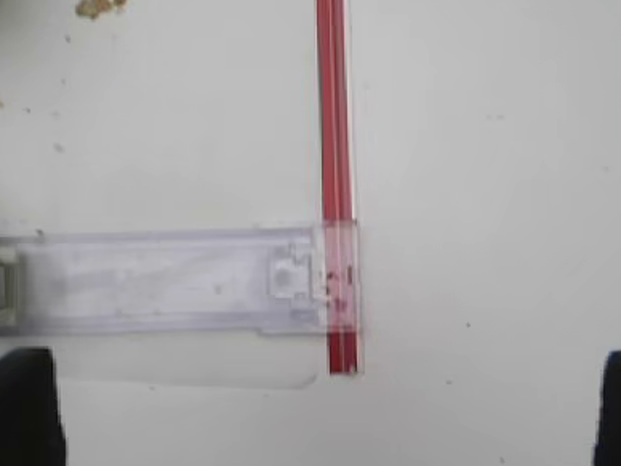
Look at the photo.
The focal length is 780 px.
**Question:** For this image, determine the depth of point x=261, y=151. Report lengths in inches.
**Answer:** 11.0 inches

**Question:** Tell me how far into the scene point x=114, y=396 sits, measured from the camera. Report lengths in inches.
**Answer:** 10.9 inches

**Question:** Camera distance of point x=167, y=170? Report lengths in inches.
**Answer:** 11.0 inches

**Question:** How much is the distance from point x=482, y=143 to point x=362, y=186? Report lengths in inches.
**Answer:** 1.8 inches

